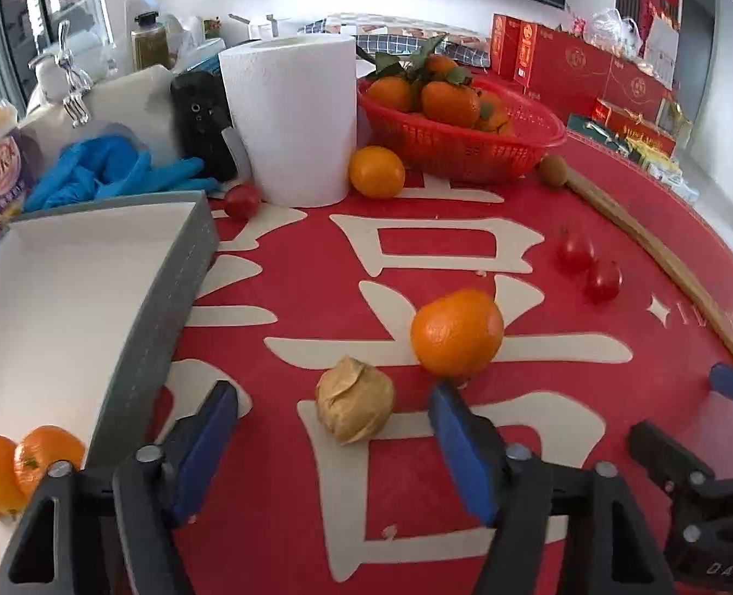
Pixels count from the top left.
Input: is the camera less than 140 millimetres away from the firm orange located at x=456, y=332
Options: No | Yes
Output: Yes
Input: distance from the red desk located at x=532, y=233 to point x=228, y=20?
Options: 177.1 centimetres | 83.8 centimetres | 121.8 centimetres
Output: 177.1 centimetres
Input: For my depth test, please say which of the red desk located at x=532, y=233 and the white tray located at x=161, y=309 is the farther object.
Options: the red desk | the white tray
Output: the red desk
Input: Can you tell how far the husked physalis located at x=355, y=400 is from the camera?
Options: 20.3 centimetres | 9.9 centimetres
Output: 9.9 centimetres
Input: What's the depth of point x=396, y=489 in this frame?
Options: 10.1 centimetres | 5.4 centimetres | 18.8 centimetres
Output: 10.1 centimetres
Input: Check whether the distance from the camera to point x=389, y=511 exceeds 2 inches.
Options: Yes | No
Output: Yes
